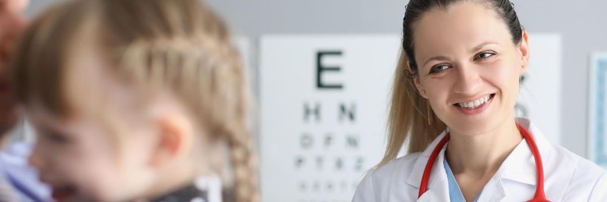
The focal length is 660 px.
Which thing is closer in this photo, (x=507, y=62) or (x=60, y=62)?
(x=60, y=62)

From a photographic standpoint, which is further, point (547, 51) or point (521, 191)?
point (547, 51)

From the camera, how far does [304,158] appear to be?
9.66 feet

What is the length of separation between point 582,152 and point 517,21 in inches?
70.1

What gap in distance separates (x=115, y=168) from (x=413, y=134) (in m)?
1.14

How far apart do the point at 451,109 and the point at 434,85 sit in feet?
0.19

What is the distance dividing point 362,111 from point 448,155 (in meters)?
1.45

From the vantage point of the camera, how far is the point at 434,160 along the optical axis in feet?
4.67

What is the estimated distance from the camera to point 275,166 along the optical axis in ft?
9.64

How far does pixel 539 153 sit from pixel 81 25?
105cm

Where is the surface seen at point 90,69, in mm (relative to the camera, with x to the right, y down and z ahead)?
(-148, -22, 460)

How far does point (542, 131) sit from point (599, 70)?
13.7 inches

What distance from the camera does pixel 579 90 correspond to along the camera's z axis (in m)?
2.81

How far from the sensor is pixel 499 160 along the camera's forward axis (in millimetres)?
1341

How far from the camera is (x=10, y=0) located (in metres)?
0.52

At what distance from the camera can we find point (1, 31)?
512mm

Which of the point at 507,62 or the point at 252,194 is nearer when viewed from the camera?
the point at 252,194

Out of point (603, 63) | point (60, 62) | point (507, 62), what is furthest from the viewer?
point (603, 63)

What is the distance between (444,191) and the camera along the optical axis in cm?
133

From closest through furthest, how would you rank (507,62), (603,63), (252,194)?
(252,194)
(507,62)
(603,63)

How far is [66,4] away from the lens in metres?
0.49

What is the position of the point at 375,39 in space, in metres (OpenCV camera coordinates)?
(0.31, -0.27, 2.85)

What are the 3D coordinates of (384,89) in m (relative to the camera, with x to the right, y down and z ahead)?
(0.35, -0.05, 2.87)
